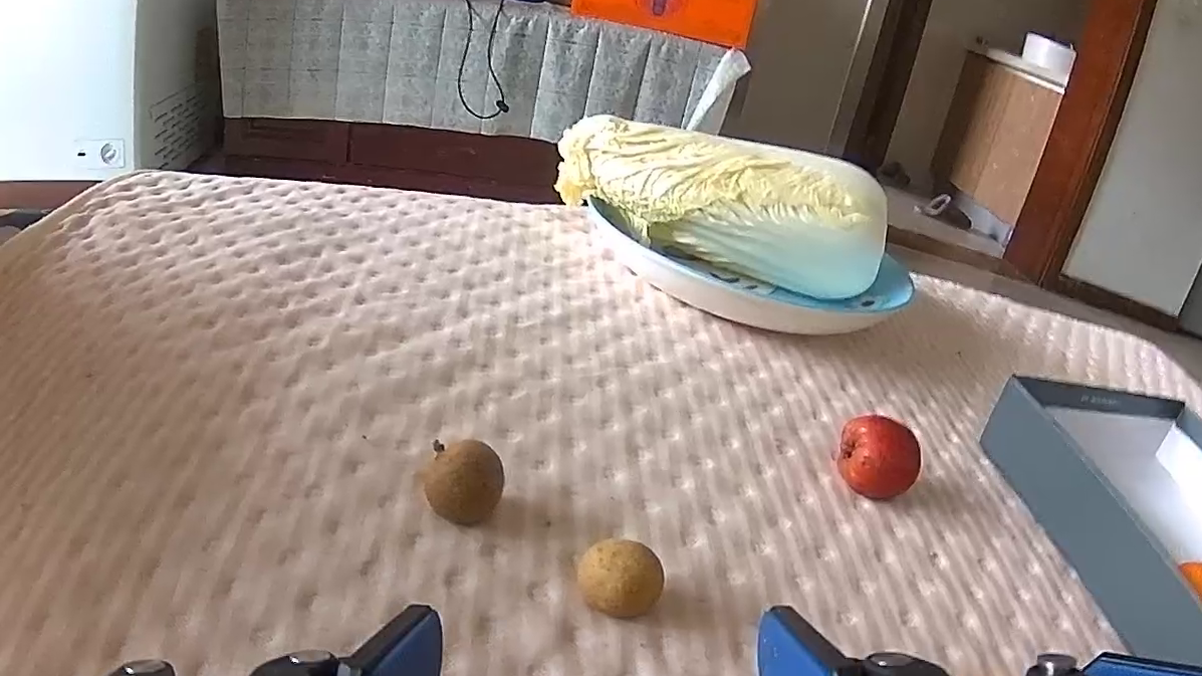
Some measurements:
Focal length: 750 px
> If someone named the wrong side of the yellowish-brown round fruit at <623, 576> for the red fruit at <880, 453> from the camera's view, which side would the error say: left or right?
left
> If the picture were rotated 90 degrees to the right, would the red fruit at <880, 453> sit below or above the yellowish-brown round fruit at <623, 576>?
below
